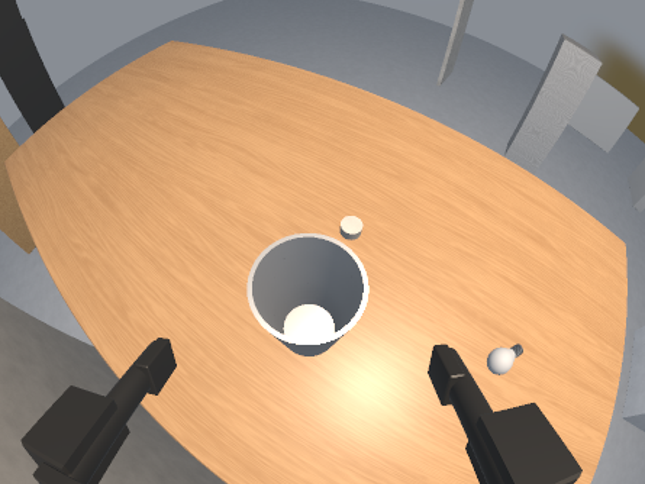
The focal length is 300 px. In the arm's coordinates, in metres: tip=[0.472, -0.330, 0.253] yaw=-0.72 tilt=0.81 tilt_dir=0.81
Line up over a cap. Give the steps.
Cap: pixel (351, 228)
Spot straight below the gripper: (305, 389)
Error right in the picture: about 0.042 m
Error up in the picture: about 0.154 m
Picture right, in the arm's axes = (cos(yaw), sin(yaw)) = (cos(-0.72), sin(-0.72)) = (0.752, -0.659)
Picture up, in the arm's axes = (-sin(yaw), cos(yaw)) = (0.659, 0.752)
Move = error right * picture right + error up * picture up = 0.042 * (0.752, -0.659) + 0.154 * (0.659, 0.752) = (0.133, 0.088) m
Target = tip + move = (0.472, -0.330) + (0.133, 0.088) = (0.605, -0.242) m
Distance to move = sqrt(0.133^2 + 0.088^2) = 0.159 m
Already lined up (within 0.02 m)? 0.159 >= 0.02, so no
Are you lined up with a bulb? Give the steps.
Bulb: pixel (503, 358)
Spot straight below the gripper: (305, 389)
Error right in the picture: about 0.173 m
Error up in the picture: about 0.012 m
Picture right, in the arm's axes = (cos(yaw), sin(yaw)) = (cos(-0.72), sin(-0.72)) = (0.752, -0.659)
Picture up, in the arm's axes = (-sin(yaw), cos(yaw)) = (0.659, 0.752)
Move = error right * picture right + error up * picture up = 0.173 * (0.752, -0.659) + 0.012 * (0.659, 0.752) = (0.138, -0.105) m
Target = tip + move = (0.472, -0.330) + (0.138, -0.105) = (0.610, -0.435) m
Distance to move = sqrt(0.138^2 + (-0.105)^2) = 0.173 m
Lined up (within 0.02 m)? 0.173 >= 0.02, so no
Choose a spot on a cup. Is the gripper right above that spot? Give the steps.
Cup: pixel (308, 291)
Spot straight below the gripper: (305, 389)
Error right in the picture: about 0.000 m
Error up in the picture: about 0.079 m
Picture right, in the arm's axes = (cos(yaw), sin(yaw)) = (cos(-0.72), sin(-0.72)) = (0.752, -0.659)
Picture up, in the arm's axes = (-sin(yaw), cos(yaw)) = (0.659, 0.752)
Move = error right * picture right + error up * picture up = 0.000 * (0.752, -0.659) + 0.079 * (0.659, 0.752) = (0.052, 0.059) m
Target = tip + move = (0.472, -0.330) + (0.052, 0.059) = (0.524, -0.271) m
Distance to move = sqrt(0.052^2 + 0.059^2) = 0.079 m
Lined up (within 0.02 m)? 0.079 >= 0.02, so no
